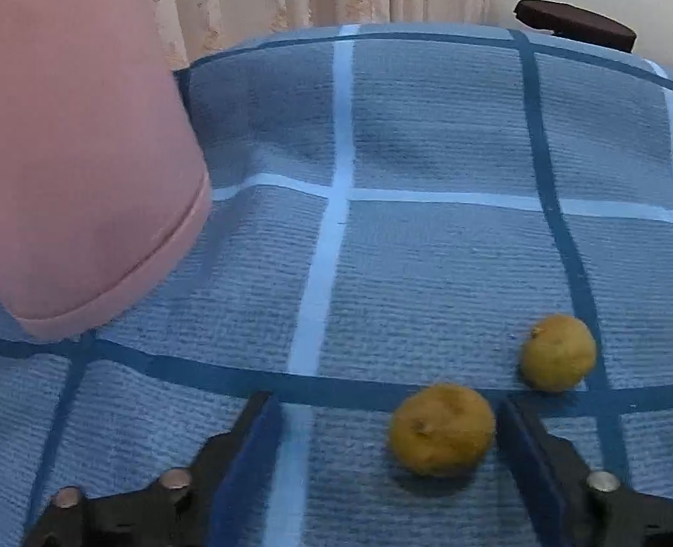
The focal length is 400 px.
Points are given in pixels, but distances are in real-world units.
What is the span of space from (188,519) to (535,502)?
3.02 inches

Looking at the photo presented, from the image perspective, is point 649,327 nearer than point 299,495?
No

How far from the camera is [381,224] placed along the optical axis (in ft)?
0.578

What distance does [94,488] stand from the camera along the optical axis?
10.5 cm

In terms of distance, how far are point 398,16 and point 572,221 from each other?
141.2 centimetres

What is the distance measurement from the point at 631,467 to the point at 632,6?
2563mm

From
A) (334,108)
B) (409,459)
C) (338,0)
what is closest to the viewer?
(409,459)

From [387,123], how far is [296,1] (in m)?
1.003

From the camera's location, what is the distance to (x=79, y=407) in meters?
0.127

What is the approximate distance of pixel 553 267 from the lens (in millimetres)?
150

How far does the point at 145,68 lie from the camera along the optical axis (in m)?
0.135

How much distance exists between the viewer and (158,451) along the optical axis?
0.369 ft

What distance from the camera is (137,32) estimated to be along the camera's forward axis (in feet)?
0.405

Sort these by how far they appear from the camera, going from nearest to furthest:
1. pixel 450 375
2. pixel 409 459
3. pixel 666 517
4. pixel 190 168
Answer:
pixel 666 517 → pixel 409 459 → pixel 450 375 → pixel 190 168

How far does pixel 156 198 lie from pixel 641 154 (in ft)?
0.844

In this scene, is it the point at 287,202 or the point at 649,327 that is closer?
the point at 649,327

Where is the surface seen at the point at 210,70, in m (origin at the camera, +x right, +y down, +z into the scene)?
(-0.080, -0.123, 0.216)

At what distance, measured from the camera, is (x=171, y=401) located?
126 mm

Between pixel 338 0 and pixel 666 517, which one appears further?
pixel 338 0

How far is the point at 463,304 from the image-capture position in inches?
5.63

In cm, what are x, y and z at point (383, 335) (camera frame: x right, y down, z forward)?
(1.6, 2.1, 13.7)

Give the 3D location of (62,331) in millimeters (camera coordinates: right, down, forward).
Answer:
(-124, 23, 149)

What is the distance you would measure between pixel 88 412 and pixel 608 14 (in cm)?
264.6
